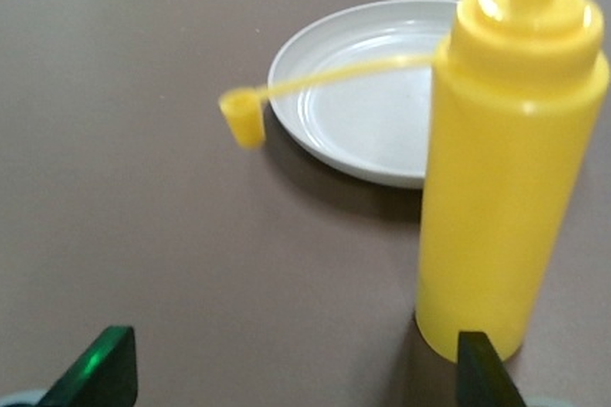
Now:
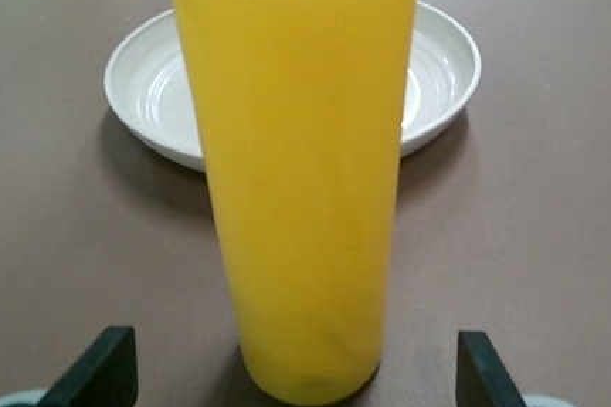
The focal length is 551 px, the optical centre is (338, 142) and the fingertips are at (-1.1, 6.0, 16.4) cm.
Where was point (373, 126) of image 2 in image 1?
[557, 194]
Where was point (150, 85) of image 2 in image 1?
[306, 97]
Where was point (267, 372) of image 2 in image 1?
[444, 342]
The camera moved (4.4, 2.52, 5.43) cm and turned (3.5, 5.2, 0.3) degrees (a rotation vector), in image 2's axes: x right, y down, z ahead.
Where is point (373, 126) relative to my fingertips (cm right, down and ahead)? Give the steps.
In image 1: (557, 194)
Lens distortion: small
Corrected for the turn = (557, 194) rotated by (-3.5, -5.2, -0.3) degrees = (503, 225)
Disparity in x = 503 - 373 = 130 px
Pixels from centre = 503 - 338 = 165 px
Depth = (focal length × move right - pixels from centre × move ahead) / disparity = (551 × 4.4 - 165 × 5.43) / 130 = (2424.4 - 895.95) / 130 = 1528.45 / 130 = 11.8 cm
Right of the camera = (x - centre x) × depth / focal length = (373 - 338) × 11.8 / 551 = 0.7 cm
Down from the camera = (y - centre y) × depth / focal length = (126 - 142) × 11.8 / 551 = -0.3 cm
Offset = (right, down, depth) - fingertips = (0.7, -0.3, 11.8) - (-1.1, 6.0, 16.4) = (1.8, -6.3, -4.6) cm
Between the fingers? no
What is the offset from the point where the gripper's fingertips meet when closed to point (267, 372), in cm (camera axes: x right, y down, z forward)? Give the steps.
In image 1: (444, 342)
Lens distortion: small
Corrected for the turn = (444, 342) rotated by (-3.5, -5.2, -0.3) degrees = (396, 378)
Disparity in x = 396 - 267 = 129 px
Pixels from centre = 396 - 338 = 58 px
Depth = (focal length × move right - pixels from centre × move ahead) / disparity = (551 × 4.4 - 58 × 5.43) / 129 = (2424.4 - 314.94) / 129 = 2109.46 / 129 = 16.4 cm
Right of the camera = (x - centre x) × depth / focal length = (267 - 338) × 16.4 / 551 = -2.1 cm
Down from the camera = (y - centre y) × depth / focal length = (372 - 142) × 16.4 / 551 = 6.8 cm
Offset = (right, down, depth) - fingertips = (-2.1, 6.8, 16.4) - (-1.1, 6.0, 16.4) = (-1.0, 0.8, 0.0) cm
Between the fingers? yes
